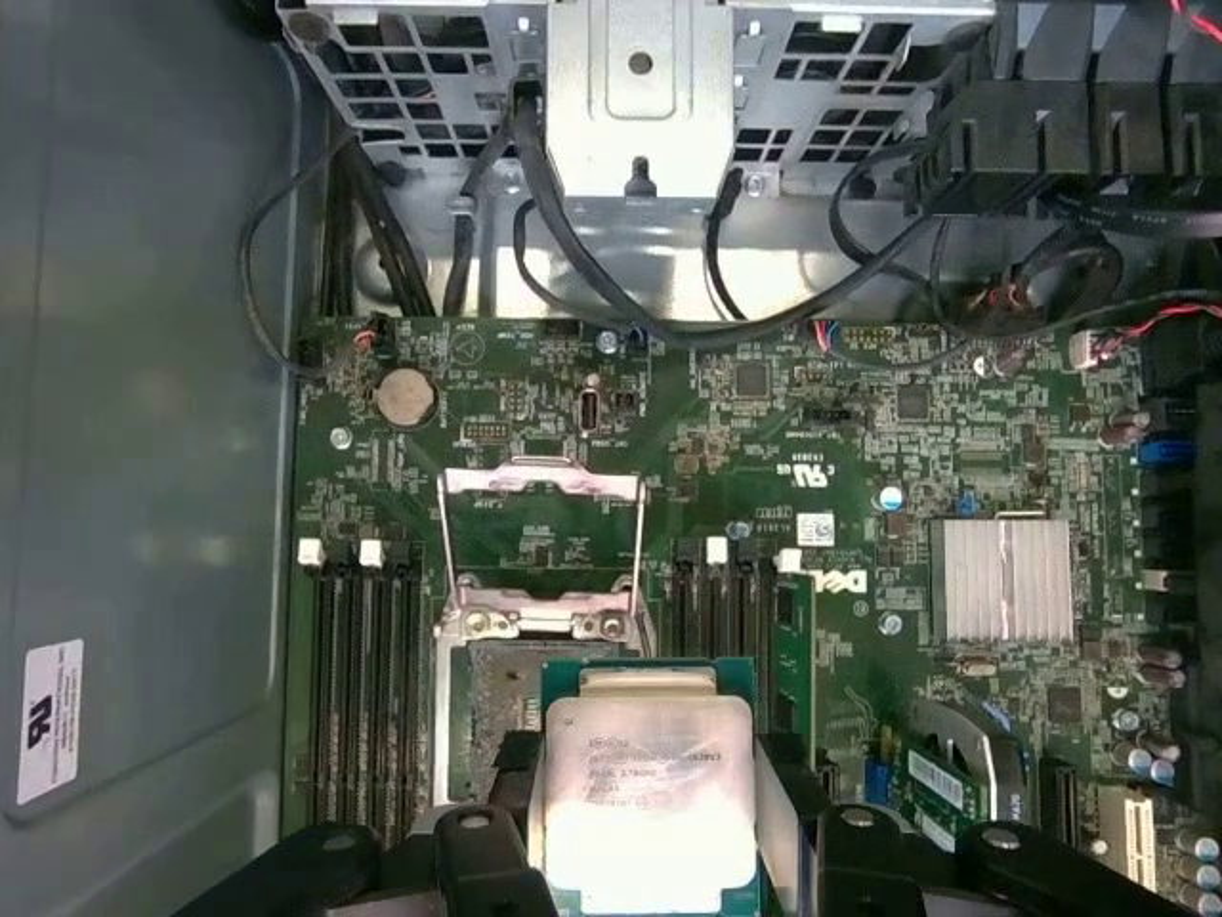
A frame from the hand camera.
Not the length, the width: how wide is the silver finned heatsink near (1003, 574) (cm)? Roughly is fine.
The real width of the silver finned heatsink near (1003, 574) is roughly 5 cm.
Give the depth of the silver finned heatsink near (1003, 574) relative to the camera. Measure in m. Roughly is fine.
The silver finned heatsink near (1003, 574) lies at roughly 0.26 m from the camera.
